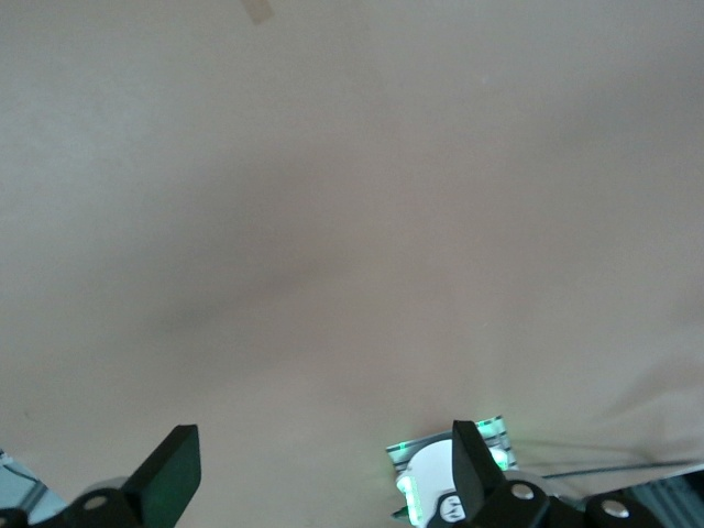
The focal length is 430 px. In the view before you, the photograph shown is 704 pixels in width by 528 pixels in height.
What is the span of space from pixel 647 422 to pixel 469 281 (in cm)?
41.8

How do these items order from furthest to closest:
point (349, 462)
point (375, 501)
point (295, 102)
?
point (375, 501), point (349, 462), point (295, 102)

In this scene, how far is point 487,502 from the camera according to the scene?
10.1cm

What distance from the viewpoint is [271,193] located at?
0.50 metres

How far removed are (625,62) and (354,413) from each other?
0.57 m

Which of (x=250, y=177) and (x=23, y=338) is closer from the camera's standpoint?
(x=250, y=177)

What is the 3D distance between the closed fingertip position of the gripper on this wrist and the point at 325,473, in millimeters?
631

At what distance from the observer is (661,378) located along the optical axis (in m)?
0.64

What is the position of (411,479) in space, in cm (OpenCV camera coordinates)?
(9.2, 34.3, 69.2)

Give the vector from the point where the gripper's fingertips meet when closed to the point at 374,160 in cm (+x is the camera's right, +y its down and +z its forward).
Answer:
(3.2, -18.6, 32.0)

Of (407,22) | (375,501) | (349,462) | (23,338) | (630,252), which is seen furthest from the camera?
(375,501)

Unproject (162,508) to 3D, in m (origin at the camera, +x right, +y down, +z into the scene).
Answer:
(-0.056, 0.069, 0.122)

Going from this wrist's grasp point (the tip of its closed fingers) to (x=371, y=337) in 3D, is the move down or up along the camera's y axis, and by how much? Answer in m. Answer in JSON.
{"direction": "down", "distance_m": 0.033}

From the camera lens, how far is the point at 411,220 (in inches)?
20.43

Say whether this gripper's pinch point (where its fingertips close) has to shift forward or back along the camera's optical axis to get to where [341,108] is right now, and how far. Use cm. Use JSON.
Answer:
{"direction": "forward", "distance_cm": 29.4}

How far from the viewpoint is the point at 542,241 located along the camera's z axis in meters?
0.53

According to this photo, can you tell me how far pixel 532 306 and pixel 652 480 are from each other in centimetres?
46.1

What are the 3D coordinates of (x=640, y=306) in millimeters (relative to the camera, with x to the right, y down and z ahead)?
(392, 52, 580)

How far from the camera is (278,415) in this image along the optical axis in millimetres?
660

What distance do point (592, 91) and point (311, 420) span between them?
578mm

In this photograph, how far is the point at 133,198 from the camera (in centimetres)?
49.9

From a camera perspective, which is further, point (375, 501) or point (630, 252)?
point (375, 501)

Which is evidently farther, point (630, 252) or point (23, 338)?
point (23, 338)

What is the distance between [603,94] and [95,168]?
570mm

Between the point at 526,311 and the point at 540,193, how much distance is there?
16.8 cm

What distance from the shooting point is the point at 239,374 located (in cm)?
62.2

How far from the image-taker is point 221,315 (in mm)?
575
